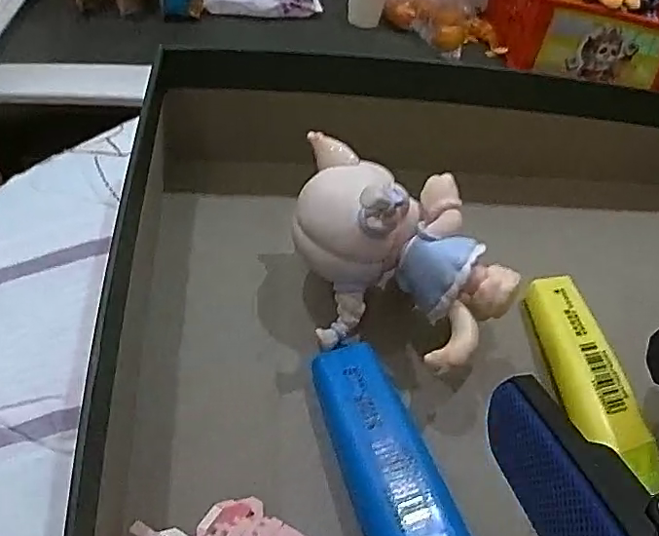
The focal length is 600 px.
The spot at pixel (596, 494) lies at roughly 7.9 cm from the camera.
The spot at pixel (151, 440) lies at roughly 17.0 cm from the camera.
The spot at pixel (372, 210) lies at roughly 17.7 cm from the camera.
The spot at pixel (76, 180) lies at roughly 23.4 cm from the camera.
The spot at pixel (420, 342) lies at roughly 20.8 cm from the camera.
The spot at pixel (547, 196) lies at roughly 26.4 cm from the camera.
